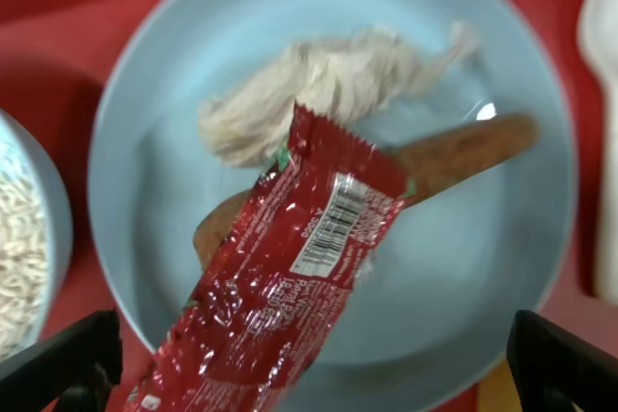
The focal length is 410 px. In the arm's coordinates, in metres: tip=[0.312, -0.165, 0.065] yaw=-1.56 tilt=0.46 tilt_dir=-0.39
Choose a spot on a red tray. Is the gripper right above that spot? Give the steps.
Red tray: pixel (26, 24)
Going straight down, the gripper lands at: (296, 297)
Error right in the picture ≈ -0.092 m
Error up in the picture ≈ 0.089 m
Picture right, in the arm's axes = (cos(yaw), sin(yaw)) = (cos(-1.56), sin(-1.56)) = (0.011, -1.000)
Picture up, in the arm's axes = (-sin(yaw), cos(yaw)) = (1.000, 0.011)
Move = error right × picture right + error up × picture up = -0.092 × (0.011, -1.000) + 0.089 × (1.000, 0.011) = (0.088, 0.093) m
Goal = tip + move = (0.312, -0.165) + (0.088, 0.093) = (0.400, -0.072) m
Length of the move = √(0.088² + 0.093²) = 0.128 m
Lined up (within 0.02 m)? 0.128 ≥ 0.02, so no
